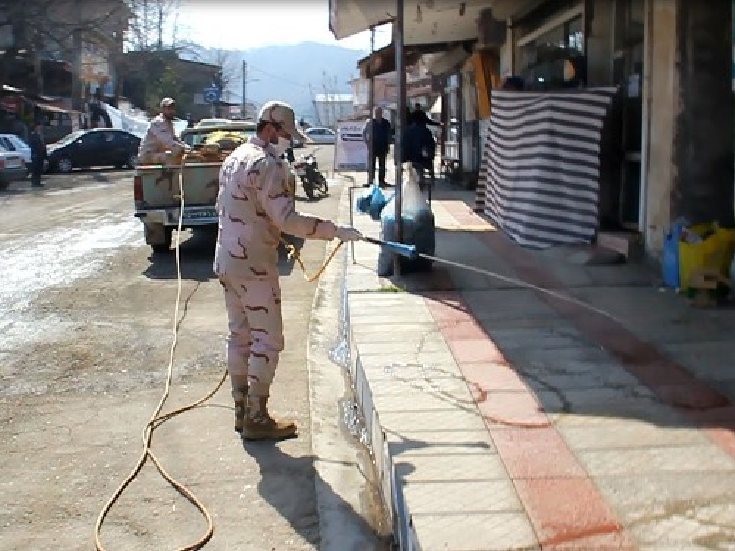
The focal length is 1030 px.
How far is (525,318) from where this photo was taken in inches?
306

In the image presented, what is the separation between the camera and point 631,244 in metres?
9.66

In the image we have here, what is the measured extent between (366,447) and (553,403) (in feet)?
3.80

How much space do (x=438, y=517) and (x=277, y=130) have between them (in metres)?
2.58

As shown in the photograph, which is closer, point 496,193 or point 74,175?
point 496,193

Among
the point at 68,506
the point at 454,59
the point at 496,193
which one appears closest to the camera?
the point at 68,506

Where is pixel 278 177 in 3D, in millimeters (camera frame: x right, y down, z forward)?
(-490, -542, 5649)

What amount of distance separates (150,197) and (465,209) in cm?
506

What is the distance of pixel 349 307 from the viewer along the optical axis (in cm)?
838

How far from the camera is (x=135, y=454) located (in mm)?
5873

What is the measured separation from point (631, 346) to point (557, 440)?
1986mm

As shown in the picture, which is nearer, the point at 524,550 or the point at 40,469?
the point at 524,550

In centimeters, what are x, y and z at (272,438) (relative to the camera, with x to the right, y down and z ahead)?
(-56, 96, 607)

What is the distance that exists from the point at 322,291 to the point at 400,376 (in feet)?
15.6

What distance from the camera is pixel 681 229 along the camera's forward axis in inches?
327

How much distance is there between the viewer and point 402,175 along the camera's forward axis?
369 inches

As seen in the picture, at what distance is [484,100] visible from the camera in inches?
713

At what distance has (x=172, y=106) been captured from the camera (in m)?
13.8

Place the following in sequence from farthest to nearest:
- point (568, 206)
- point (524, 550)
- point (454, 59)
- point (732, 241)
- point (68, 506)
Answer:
1. point (454, 59)
2. point (568, 206)
3. point (732, 241)
4. point (68, 506)
5. point (524, 550)

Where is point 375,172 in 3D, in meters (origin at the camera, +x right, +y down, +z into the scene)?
(0.16, -2.07, 20.62)

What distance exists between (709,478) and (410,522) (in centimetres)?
134

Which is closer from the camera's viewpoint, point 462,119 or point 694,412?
point 694,412

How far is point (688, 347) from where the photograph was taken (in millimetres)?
6673
